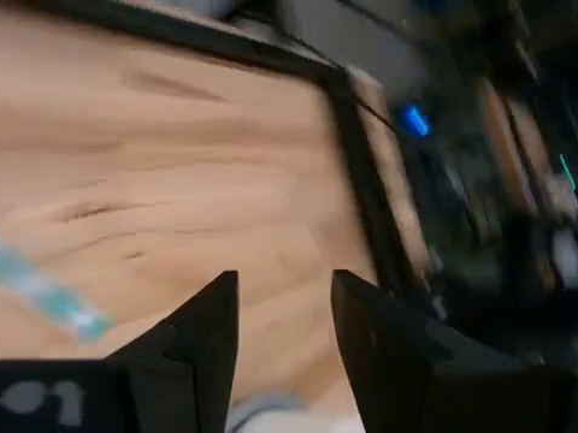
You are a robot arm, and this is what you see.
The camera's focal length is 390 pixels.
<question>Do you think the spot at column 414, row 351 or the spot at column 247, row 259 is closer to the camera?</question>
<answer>spot at column 414, row 351</answer>
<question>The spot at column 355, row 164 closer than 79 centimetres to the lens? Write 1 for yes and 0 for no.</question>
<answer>1</answer>
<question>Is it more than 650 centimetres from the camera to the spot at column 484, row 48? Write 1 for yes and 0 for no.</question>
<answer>0</answer>
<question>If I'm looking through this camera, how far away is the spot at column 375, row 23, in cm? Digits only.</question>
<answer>327.4</answer>
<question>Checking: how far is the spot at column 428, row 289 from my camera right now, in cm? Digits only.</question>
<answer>59.5</answer>
